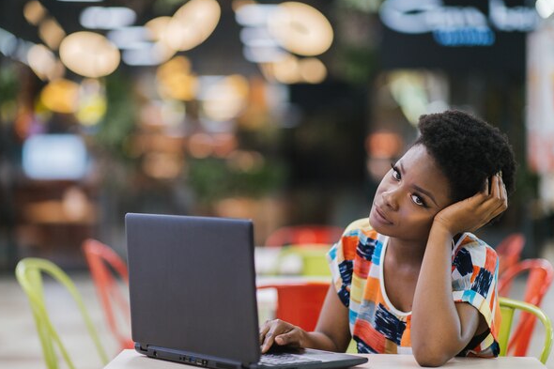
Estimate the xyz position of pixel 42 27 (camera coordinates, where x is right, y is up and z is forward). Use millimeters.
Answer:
(-2348, 1571, 14069)

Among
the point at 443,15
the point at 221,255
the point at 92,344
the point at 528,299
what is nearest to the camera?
the point at 221,255

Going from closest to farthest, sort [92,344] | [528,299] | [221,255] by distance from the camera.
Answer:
[221,255], [528,299], [92,344]

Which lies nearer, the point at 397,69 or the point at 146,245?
the point at 146,245

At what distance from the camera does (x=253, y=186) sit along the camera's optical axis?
560 inches

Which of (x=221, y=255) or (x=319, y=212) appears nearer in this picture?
(x=221, y=255)

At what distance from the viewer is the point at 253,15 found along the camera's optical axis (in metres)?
14.2

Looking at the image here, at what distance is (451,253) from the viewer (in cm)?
290

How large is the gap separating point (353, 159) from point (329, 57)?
1110 millimetres

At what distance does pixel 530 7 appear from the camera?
42.7ft

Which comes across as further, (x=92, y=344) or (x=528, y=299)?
(x=92, y=344)

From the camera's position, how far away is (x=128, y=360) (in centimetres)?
281

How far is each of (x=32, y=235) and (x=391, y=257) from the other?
1158cm

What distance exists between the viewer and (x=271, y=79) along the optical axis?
14680 mm

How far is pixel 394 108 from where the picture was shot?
13.7 m

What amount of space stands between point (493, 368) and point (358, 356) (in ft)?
0.86

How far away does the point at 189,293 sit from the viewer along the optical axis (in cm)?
257

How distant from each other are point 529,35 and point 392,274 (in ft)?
34.0

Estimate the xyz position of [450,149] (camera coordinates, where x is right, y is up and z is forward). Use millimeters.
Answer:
(349, 70, 2835)

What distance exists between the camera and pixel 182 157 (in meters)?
14.3

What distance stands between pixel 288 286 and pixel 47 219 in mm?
9907

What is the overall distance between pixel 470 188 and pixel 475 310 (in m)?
0.25

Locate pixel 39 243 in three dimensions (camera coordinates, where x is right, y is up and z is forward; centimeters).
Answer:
(-242, -60, 1434)
